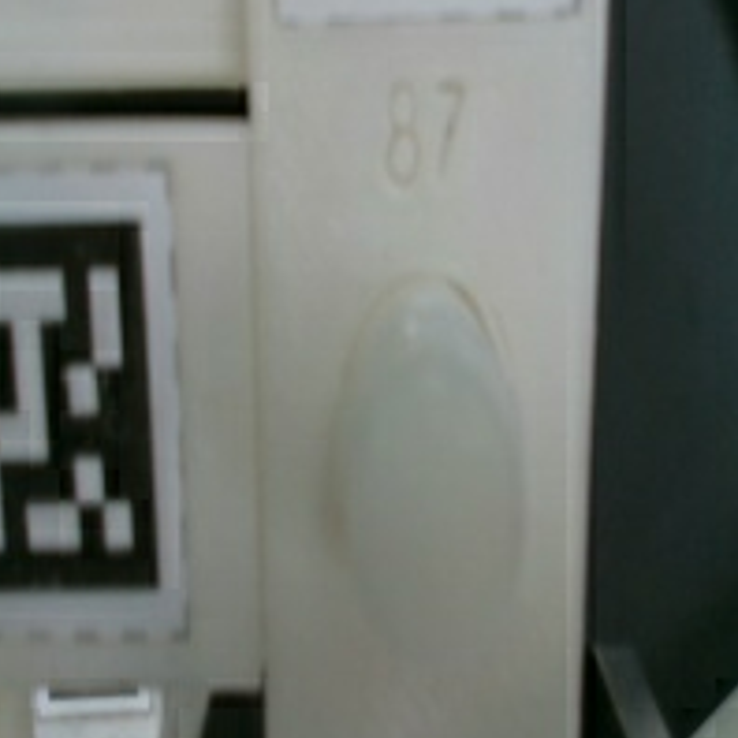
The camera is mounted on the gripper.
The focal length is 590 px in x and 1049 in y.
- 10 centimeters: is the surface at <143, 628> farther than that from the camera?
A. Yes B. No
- B.
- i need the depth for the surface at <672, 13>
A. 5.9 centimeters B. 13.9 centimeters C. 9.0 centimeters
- B.
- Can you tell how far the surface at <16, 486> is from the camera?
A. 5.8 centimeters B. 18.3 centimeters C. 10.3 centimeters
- A.
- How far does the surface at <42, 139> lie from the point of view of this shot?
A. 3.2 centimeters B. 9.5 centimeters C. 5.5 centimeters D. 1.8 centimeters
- C.
